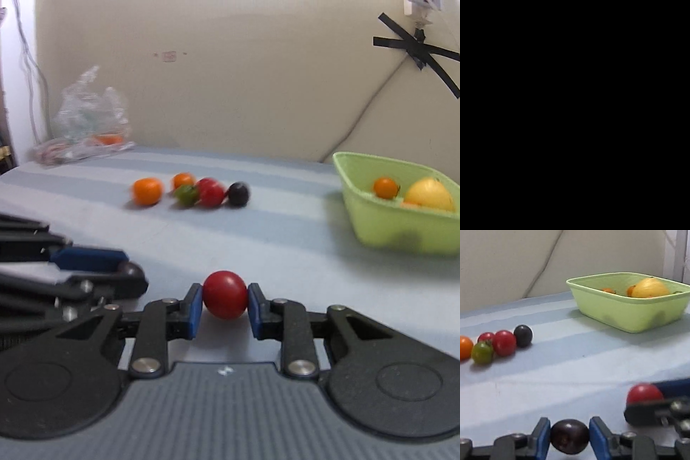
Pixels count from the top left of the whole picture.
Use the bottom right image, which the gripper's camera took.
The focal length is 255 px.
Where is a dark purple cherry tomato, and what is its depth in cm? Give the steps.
Pixel: (569, 436)
Endpoints: (569, 419), (569, 455)
Size in pixels = 455 - 419 = 36 px
Real size ≈ 2.1 cm
Depth = focal length × real size / size in pixels = 255 × 2.1 / 36 = 14.9 cm
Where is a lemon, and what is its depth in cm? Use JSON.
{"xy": [649, 288], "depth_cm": 36.2}
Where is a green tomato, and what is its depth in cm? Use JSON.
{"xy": [481, 352], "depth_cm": 26.4}
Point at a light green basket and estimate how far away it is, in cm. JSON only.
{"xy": [630, 315], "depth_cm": 31.8}
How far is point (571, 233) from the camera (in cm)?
51.7
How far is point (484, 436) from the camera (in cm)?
18.4
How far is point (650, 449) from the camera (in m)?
0.089
